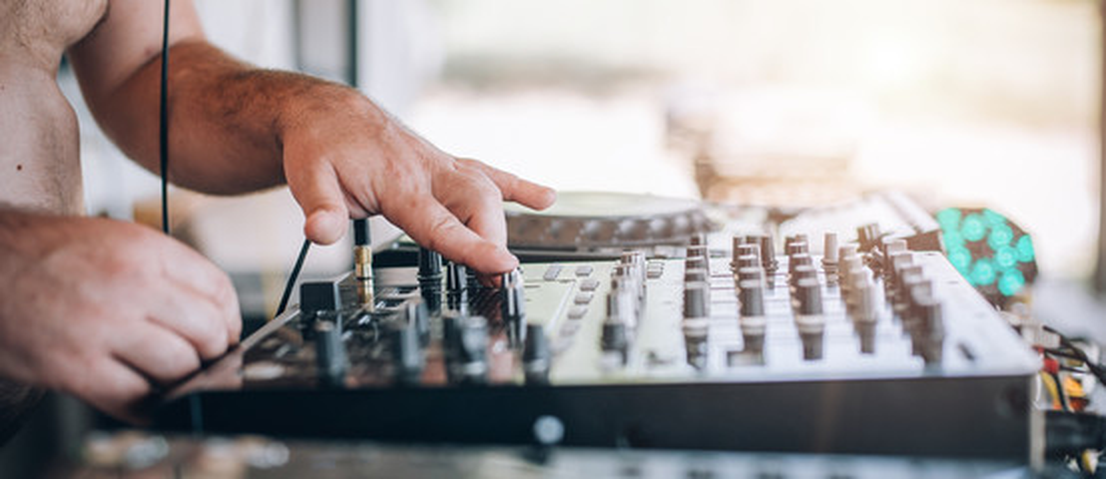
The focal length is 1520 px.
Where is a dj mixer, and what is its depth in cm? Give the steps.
Location: (641, 354)
Opposite edges: (168, 396), (1031, 354)
Apparent span = sqrt((1031 - 168)**2 + (396 - 354)**2) = 864 px
True span ~ 39.0 cm
Depth = focal length * true span / apparent span = 1520 * 39.0 / 864 = 68.6 cm
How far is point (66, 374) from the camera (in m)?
0.694
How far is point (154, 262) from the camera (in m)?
0.712
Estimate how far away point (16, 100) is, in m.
1.010
